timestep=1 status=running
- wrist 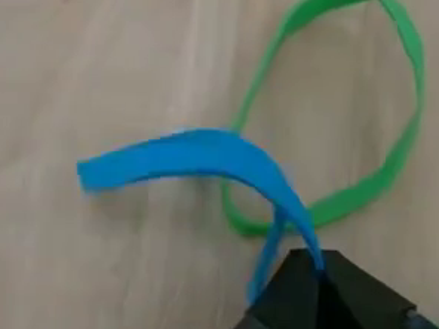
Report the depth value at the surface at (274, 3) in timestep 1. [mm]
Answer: 129
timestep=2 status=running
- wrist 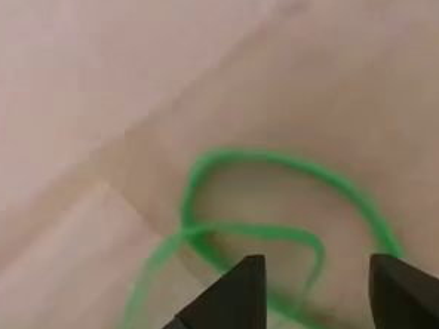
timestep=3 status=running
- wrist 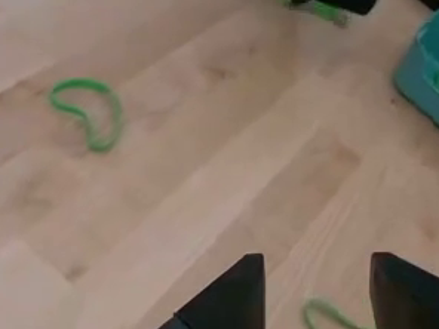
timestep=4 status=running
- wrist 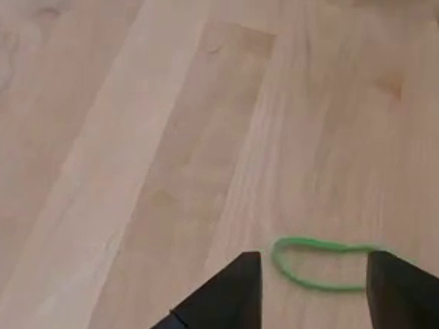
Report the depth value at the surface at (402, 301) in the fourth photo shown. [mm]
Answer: 81
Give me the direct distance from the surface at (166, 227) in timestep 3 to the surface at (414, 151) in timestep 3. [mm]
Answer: 258
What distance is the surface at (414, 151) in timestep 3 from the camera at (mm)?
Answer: 453
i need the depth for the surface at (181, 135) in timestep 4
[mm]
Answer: 296
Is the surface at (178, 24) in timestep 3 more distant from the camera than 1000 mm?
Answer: No
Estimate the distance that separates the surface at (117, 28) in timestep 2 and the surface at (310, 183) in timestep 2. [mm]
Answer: 59
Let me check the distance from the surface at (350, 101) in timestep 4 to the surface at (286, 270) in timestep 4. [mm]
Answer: 124
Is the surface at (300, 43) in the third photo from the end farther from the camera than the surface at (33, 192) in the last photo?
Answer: No
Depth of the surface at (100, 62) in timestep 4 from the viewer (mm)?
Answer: 318
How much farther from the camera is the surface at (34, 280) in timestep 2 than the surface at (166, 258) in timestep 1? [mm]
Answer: 28
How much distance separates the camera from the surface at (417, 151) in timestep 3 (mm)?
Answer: 454
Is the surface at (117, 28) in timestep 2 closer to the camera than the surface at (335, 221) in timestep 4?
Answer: Yes
